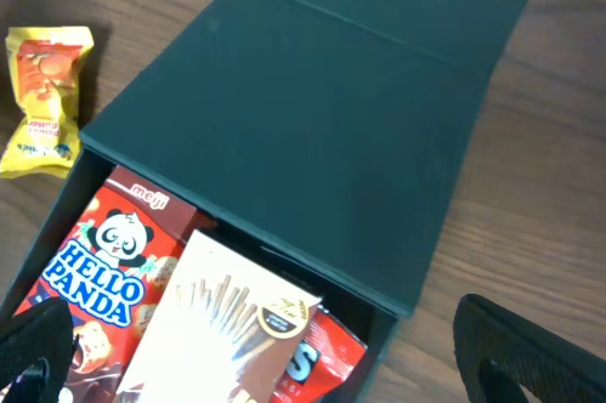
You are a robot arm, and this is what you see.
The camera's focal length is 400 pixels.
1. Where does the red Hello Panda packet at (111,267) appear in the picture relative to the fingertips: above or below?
In the picture, the red Hello Panda packet at (111,267) is above the fingertips.
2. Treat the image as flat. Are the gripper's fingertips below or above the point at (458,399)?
The gripper's fingertips appear above the point at (458,399) in the image.
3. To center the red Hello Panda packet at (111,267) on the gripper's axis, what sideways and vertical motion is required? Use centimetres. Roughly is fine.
You'd move 8 cm to the left and 6 cm down.
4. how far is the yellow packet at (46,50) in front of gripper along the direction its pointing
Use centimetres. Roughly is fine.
Roughly 24 cm ahead of the tips.
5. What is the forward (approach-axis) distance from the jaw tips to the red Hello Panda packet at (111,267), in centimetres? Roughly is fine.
That'd be 11 cm.
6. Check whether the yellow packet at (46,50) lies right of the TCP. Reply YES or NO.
NO
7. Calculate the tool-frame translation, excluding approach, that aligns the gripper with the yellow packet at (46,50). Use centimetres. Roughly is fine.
In the gripper frame, pointing the fingers straight at the yellow packet at (46,50) calls for a shift of 16 cm to the left and 4 cm up.
